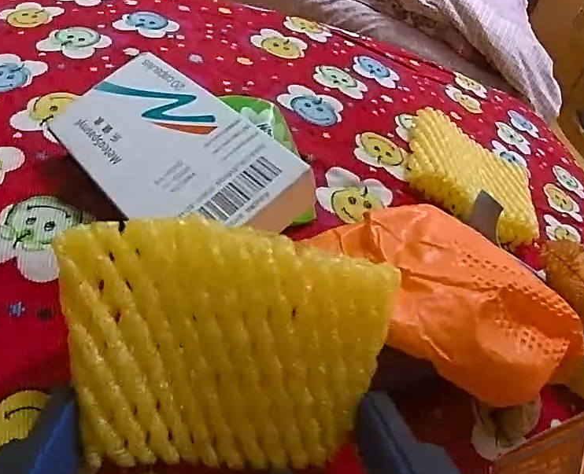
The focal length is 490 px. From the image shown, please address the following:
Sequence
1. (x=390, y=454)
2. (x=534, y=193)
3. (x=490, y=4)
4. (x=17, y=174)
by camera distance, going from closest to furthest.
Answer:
(x=390, y=454), (x=17, y=174), (x=534, y=193), (x=490, y=4)

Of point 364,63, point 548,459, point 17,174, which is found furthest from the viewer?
point 364,63

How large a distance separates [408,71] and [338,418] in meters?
0.315

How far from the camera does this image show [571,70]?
2.481 meters

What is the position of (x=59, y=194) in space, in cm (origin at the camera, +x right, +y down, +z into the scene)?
(-8.1, -1.6, 15.5)

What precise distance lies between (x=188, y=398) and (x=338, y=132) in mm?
179

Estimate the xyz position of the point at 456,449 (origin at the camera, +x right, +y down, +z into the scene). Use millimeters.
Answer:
(57, 69, 144)

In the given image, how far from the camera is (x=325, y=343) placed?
10.7 centimetres

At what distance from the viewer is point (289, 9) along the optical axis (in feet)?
2.885

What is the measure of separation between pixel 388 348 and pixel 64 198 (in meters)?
0.119

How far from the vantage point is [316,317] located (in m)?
0.107

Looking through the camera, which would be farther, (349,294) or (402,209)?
(402,209)

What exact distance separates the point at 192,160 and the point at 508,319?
107mm

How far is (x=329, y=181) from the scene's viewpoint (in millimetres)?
219

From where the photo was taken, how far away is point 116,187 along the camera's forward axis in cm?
14.1

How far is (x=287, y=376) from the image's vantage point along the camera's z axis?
0.107 meters

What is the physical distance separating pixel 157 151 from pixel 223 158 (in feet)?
0.073

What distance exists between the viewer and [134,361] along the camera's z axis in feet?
0.329

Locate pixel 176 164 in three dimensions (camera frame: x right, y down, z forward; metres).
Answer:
(-0.035, -0.022, 0.143)

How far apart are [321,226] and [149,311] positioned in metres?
0.104

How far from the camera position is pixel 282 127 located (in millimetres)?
179

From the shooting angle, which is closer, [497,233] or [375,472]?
[375,472]

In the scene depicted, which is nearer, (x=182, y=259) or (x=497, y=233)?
(x=182, y=259)
